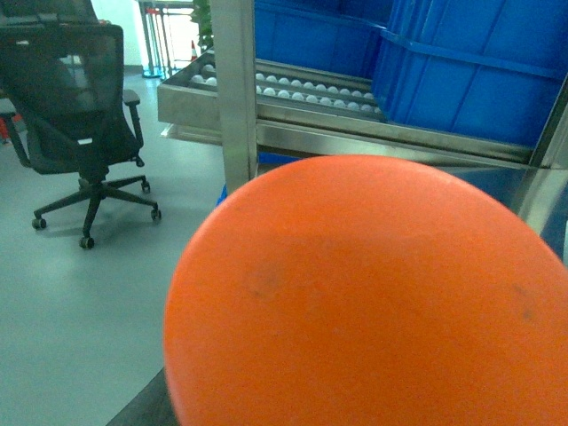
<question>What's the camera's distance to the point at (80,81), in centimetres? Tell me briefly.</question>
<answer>Approximately 152.3 centimetres.</answer>
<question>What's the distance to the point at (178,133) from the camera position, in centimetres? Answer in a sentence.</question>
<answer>It's roughly 75.2 centimetres from the lens.</answer>
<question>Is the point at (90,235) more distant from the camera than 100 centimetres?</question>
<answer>Yes</answer>
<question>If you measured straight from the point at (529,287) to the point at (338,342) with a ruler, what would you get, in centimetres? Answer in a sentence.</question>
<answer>That's roughly 3.8 centimetres.</answer>
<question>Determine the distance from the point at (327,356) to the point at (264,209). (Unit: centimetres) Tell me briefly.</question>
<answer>Best guess: 3.2 centimetres.</answer>
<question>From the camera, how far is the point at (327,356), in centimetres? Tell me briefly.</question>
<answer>Roughly 6.2 centimetres.</answer>
